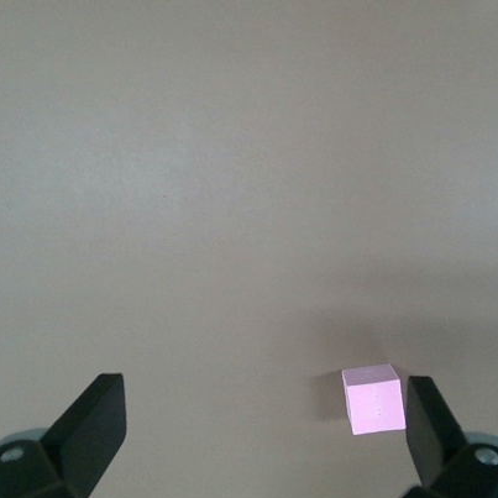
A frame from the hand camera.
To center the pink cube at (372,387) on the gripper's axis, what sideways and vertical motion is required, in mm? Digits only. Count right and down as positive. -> (100, 165)
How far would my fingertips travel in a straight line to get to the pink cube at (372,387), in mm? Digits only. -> 429
